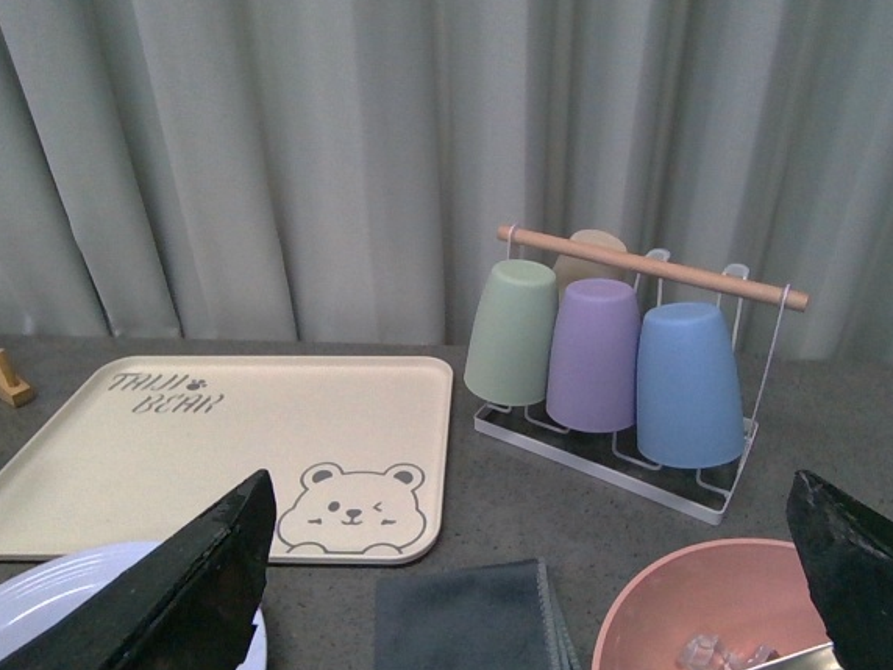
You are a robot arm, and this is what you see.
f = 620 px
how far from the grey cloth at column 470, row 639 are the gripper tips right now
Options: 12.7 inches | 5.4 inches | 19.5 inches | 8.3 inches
12.7 inches
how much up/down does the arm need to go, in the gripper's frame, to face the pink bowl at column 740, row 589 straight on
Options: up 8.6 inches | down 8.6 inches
down 8.6 inches
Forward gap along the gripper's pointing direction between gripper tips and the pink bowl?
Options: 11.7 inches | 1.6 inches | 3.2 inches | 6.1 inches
6.1 inches
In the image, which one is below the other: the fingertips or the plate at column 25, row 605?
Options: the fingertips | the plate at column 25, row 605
the plate at column 25, row 605
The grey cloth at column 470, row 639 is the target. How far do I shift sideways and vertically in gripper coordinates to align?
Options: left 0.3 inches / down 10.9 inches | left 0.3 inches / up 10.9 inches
left 0.3 inches / down 10.9 inches
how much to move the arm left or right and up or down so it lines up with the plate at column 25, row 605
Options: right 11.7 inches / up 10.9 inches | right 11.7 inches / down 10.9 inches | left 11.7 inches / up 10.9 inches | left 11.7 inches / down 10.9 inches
left 11.7 inches / down 10.9 inches
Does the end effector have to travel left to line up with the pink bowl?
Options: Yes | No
No
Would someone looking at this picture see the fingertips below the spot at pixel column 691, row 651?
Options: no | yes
no
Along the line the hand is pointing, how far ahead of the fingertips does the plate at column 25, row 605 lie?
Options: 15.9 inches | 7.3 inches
7.3 inches
